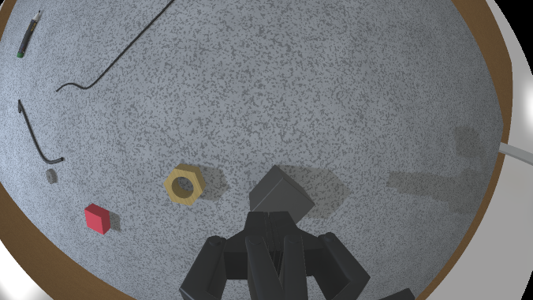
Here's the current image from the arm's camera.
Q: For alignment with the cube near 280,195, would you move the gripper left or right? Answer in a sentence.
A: To line up with the cube near 280,195, the gripper must shift right.
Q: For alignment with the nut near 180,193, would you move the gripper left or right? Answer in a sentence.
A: To line up with the nut near 180,193, the gripper must shift left.
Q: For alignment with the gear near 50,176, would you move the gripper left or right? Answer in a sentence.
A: To line up with the gear near 50,176, the gripper must shift left.
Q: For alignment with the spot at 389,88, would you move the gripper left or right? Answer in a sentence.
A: To line up with the spot at 389,88, the gripper must shift right.
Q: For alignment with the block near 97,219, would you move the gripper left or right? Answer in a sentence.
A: To line up with the block near 97,219, the gripper must shift left.
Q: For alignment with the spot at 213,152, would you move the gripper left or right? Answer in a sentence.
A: To line up with the spot at 213,152, the gripper must shift left.
